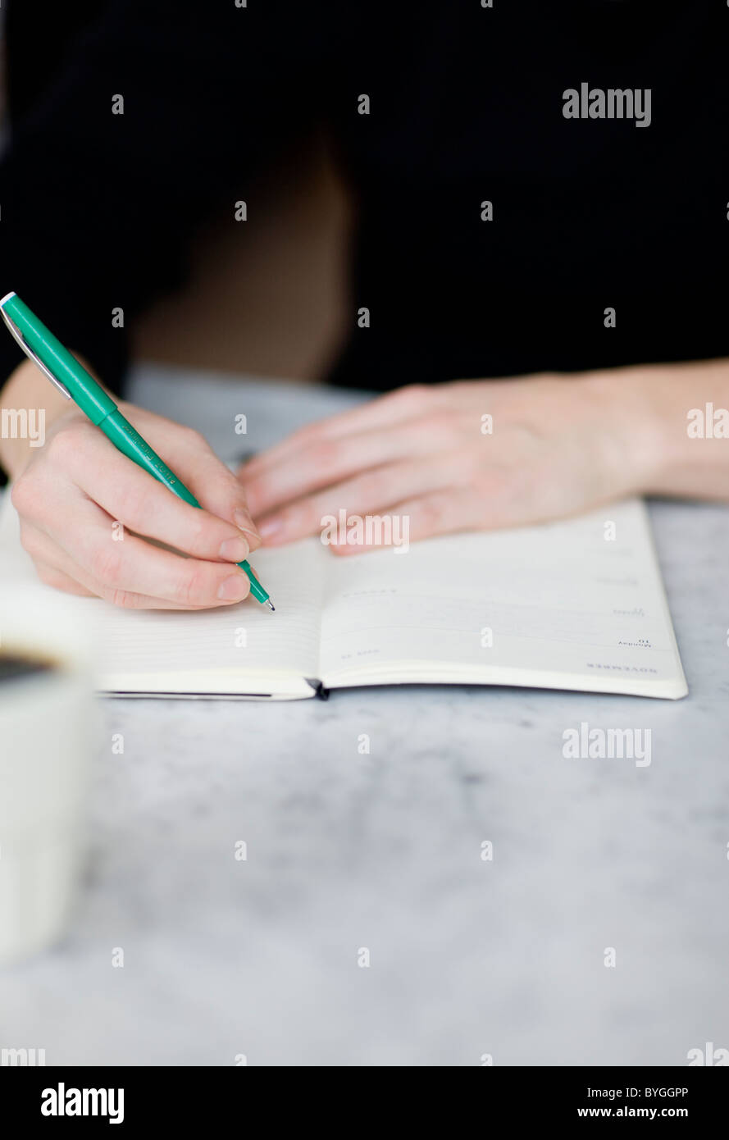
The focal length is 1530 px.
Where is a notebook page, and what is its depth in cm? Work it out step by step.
Location: (509, 610)
Endpoints: (325, 617), (663, 599)
Span in the image = sqrt((663 - 325)**2 + (617 - 599)**2) = 338 px
True span ~ 13.5 cm
Distance from the camera = focal length * true span / span in the image = 1530 * 13.5 / 338 = 61.1 cm
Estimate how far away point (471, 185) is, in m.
0.859
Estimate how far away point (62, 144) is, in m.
0.820
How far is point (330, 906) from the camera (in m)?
0.498
